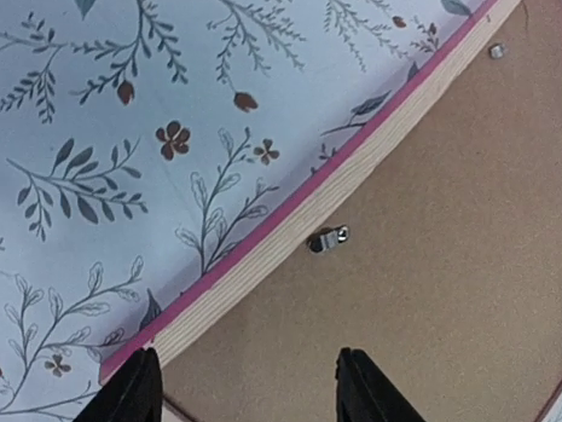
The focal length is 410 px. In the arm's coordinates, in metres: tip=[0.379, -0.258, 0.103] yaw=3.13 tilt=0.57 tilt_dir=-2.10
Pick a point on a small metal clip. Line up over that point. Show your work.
Small metal clip: at (325, 240)
Spot straight below the gripper: (188, 283)
Error right in the picture ≈ 0.065 m
Error up in the picture ≈ 0.019 m
Picture right, in the arm's axes = (cos(yaw), sin(yaw)) = (cos(3.13), sin(3.13)) = (-1.000, 0.012)
Picture up, in the arm's axes = (-sin(yaw), cos(yaw)) = (-0.012, -1.000)
Move = error right × picture right + error up × picture up = 0.065 × (-1.000, 0.012) + 0.019 × (-0.012, -1.000) = (-0.065, -0.018) m
New position = tip + move = (0.379, -0.258) + (-0.065, -0.018) = (0.314, -0.276) m
Distance to move = √((-0.065)² + (-0.018)²) = 0.067 m
Lined up before moving (within 0.02 m)? 0.067 ≥ 0.02, so no
